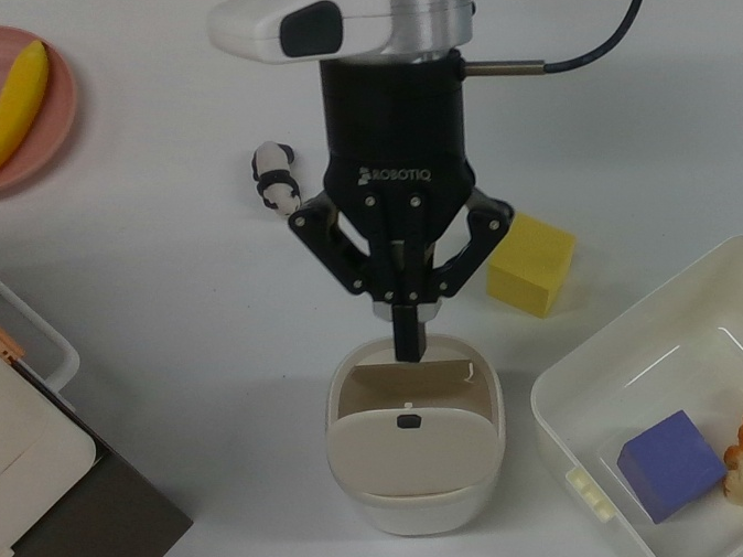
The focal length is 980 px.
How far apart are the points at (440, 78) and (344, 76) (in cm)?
4.8
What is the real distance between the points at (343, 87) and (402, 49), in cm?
3.6
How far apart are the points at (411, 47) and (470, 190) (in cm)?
8.3
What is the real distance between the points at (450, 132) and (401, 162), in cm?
3.1
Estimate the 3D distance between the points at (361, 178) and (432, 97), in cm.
6.6
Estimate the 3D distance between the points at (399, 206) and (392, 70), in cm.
7.4
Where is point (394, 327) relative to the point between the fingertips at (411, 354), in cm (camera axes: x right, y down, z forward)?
-0.9, -1.7, -1.3
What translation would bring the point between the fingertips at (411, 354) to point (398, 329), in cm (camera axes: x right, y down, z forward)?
-0.6, -1.6, -1.8
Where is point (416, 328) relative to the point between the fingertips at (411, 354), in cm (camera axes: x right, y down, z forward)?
0.4, -1.6, -1.8
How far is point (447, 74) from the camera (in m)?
0.502
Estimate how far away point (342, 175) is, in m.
0.537
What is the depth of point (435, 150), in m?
0.509
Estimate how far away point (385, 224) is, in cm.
54.1
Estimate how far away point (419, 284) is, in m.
0.553
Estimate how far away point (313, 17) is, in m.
0.453
